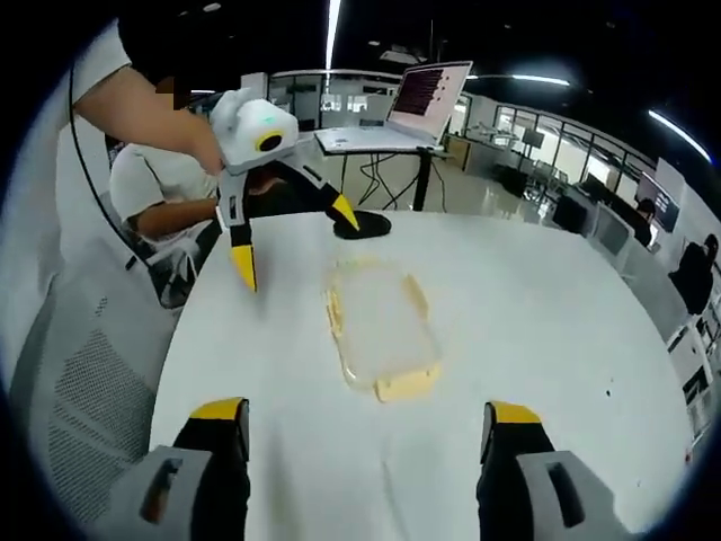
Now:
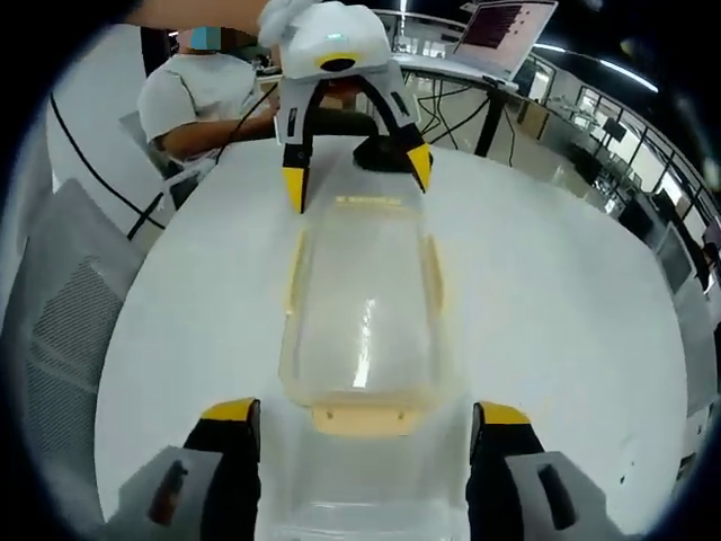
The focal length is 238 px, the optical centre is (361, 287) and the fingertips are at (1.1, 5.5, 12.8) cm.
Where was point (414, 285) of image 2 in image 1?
[408, 307]
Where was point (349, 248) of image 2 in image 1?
[359, 294]
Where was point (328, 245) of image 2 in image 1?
[344, 294]
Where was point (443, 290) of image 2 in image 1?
[426, 306]
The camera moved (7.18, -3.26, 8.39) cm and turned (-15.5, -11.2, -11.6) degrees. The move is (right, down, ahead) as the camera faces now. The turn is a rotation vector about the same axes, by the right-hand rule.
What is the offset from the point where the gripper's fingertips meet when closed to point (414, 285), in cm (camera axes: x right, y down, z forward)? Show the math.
In image 1: (408, 307)
Lens distortion: small
With the camera's turn undone = (408, 307) rotated by (15.5, 11.2, 11.6) degrees = (461, 256)
Parallax in x = 461 - 414 = 47 px
Pixels from centre = 461 - 361 = 100 px
Depth = (focal length * move right - pixels from centre * move ahead) / parallax = (238 * 7.18 - 100 * 8.39) / 47 = (1708.84 - 839) / 47 = 869.84 / 47 = 18.5 cm
Right of the camera = (x - centre x) * depth / focal length = (414 - 361) * 18.5 / 238 = 4.1 cm
Down from the camera = (y - centre y) * depth / focal length = (285 - 287) * 18.5 / 238 = -0.2 cm
Offset = (right, down, depth) - fingertips = (4.1, -0.2, 18.5) - (1.1, 5.5, 12.8) = (3.0, -5.7, 5.7) cm
Between the fingers? no
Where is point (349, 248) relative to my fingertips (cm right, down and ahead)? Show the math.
In image 1: (359, 294)
Lens distortion: small
With the camera's turn undone = (359, 294) rotated by (15.5, 11.2, 11.6) degrees = (412, 233)
Parallax in x = 412 - 349 = 63 px
Pixels from centre = 412 - 361 = 51 px
Depth = (focal length * move right - pixels from centre * move ahead) / parallax = (238 * 7.18 - 51 * 8.39) / 63 = (1708.84 - 427.89) / 63 = 1280.95 / 63 = 20.3 cm
Right of the camera = (x - centre x) * depth / focal length = (349 - 361) * 20.3 / 238 = -1.0 cm
Down from the camera = (y - centre y) * depth / focal length = (248 - 287) * 20.3 / 238 = -3.3 cm
Offset = (right, down, depth) - fingertips = (-1.0, -3.3, 20.3) - (1.1, 5.5, 12.8) = (-2.1, -8.8, 7.5) cm
Between the fingers? no
